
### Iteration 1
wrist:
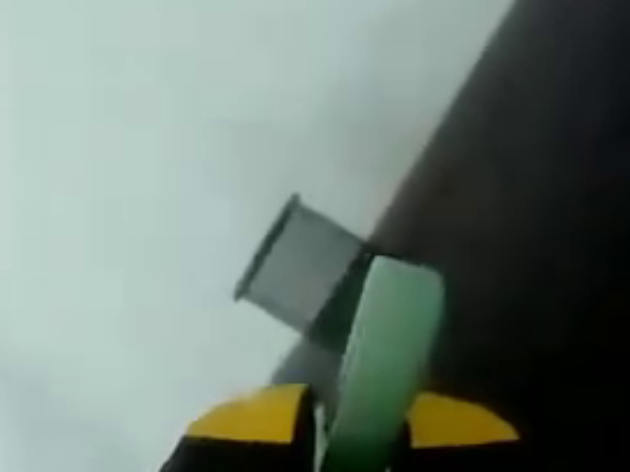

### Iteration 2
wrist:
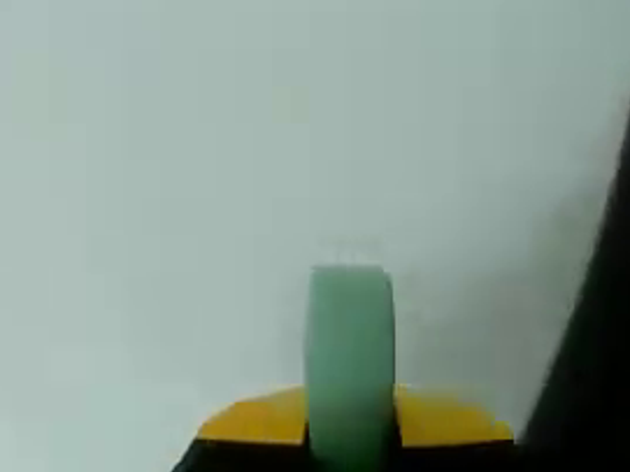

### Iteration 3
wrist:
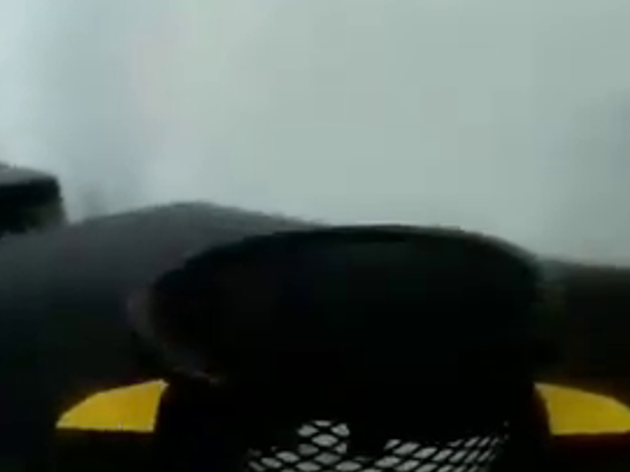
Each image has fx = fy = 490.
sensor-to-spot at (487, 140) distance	38 cm
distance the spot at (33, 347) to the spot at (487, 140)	37 cm
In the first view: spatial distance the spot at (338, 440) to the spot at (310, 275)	24 cm
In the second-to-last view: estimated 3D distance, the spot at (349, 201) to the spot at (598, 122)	22 cm
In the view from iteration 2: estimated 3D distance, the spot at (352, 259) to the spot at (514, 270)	14 cm
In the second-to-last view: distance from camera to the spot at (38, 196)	48 cm
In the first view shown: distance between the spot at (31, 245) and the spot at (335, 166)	53 cm
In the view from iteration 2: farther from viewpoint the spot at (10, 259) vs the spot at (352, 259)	the spot at (10, 259)
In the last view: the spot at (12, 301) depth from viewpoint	33 cm
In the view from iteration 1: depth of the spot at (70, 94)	61 cm
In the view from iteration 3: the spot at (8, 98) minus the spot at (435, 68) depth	100 cm
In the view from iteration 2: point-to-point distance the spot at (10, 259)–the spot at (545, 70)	61 cm
